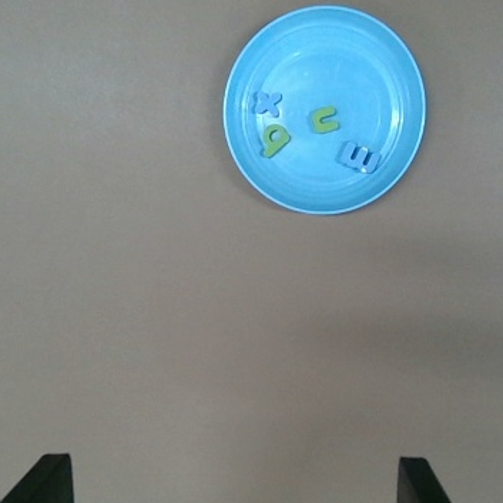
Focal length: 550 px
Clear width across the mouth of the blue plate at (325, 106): 19 centimeters
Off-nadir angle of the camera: 10°
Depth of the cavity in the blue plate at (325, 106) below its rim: 2 centimeters
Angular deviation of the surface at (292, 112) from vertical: 90°
